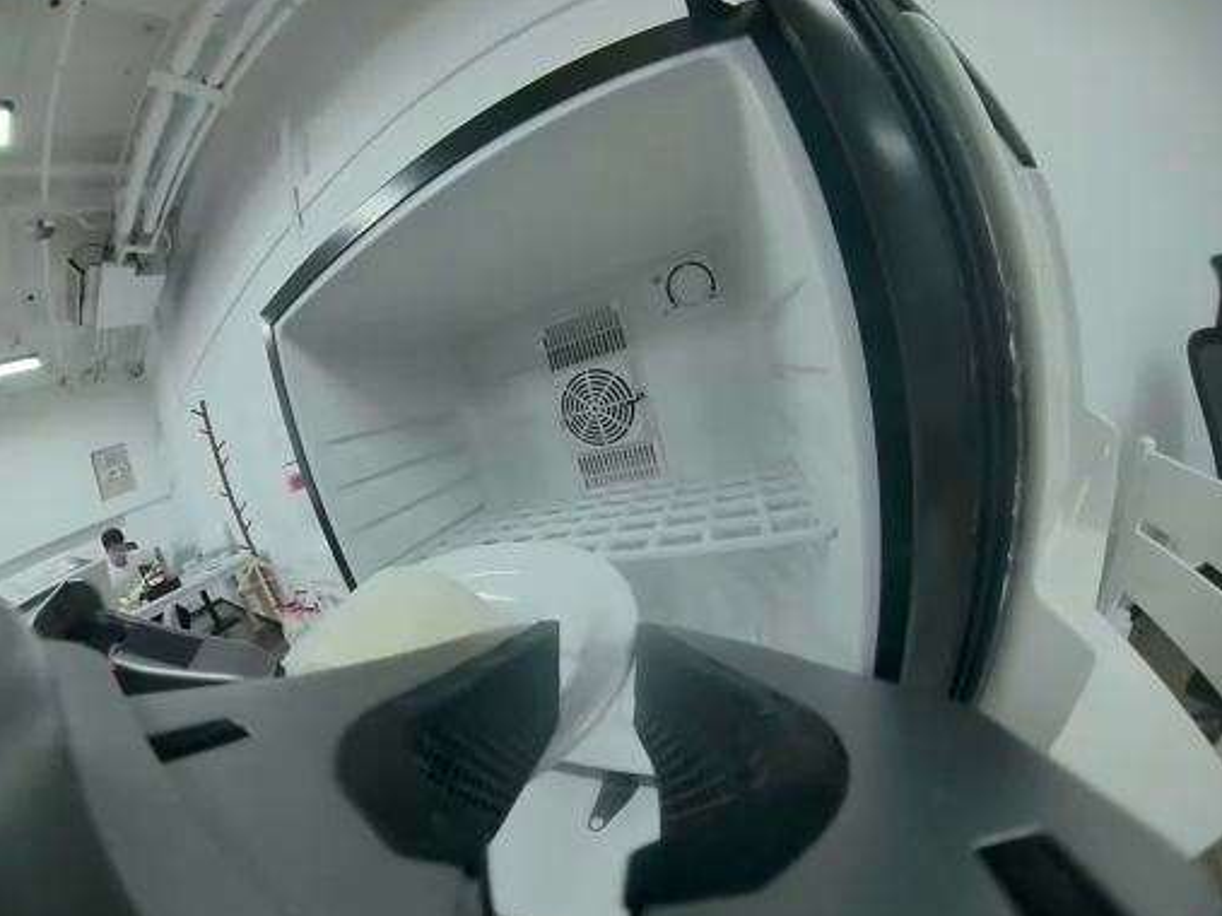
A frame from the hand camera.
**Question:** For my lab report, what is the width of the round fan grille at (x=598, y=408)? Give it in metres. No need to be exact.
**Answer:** About 0.08 metres.

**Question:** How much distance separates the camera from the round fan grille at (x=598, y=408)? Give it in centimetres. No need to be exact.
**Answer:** It's roughly 37 centimetres from the lens.

